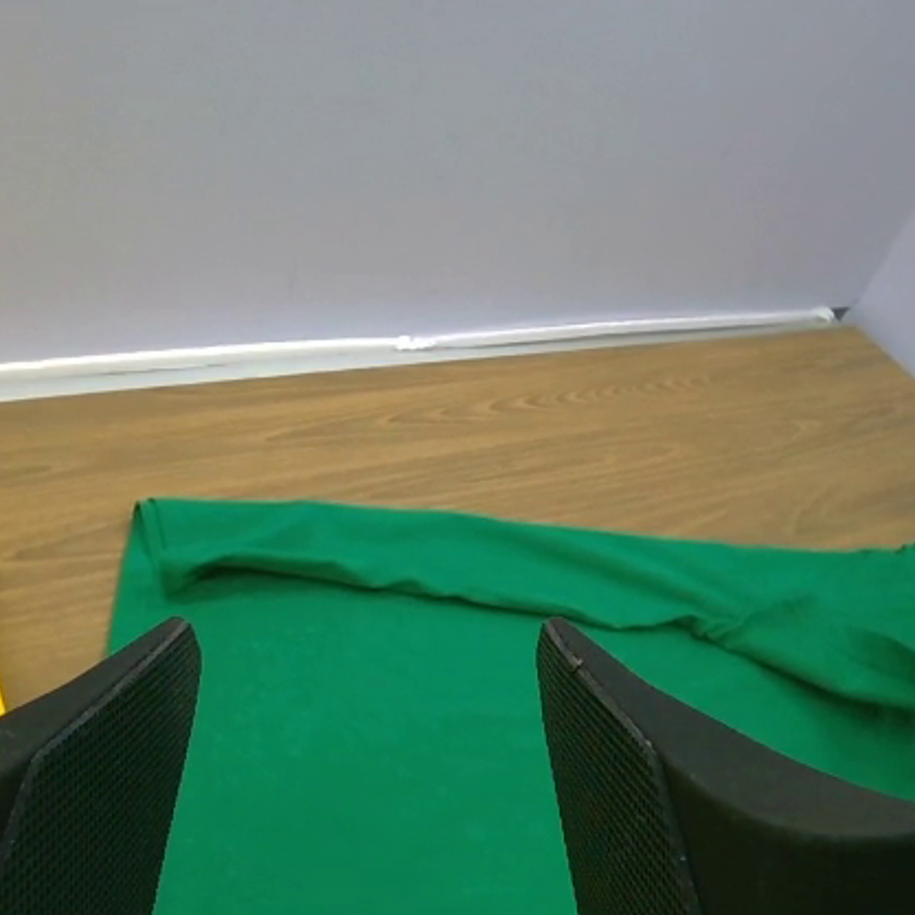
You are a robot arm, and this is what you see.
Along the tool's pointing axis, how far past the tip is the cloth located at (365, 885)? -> 4.8 cm ahead.
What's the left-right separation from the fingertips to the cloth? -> Something like 1.1 cm to the left.
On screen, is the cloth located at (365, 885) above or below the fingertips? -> In the 2D image, the cloth located at (365, 885) is below the fingertips.
